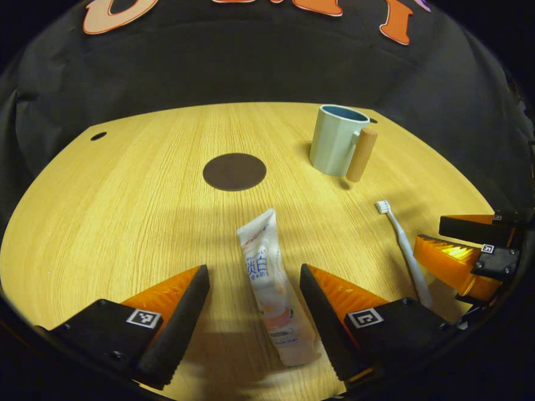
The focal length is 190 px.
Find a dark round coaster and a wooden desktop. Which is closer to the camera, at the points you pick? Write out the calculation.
Dark round coaster: at (234, 171), depth ≈ 27.4 cm
Wooden desktop: at (121, 220), depth ≈ 19.8 cm
Depths: 19.8 < 27.4
Closer to the camera: wooden desktop
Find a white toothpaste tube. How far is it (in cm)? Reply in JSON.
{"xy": [275, 290], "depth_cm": 13.2}
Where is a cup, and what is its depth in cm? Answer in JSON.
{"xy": [338, 140], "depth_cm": 23.5}
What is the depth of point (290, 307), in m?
0.120
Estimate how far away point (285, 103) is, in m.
0.541
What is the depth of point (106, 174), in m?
0.267
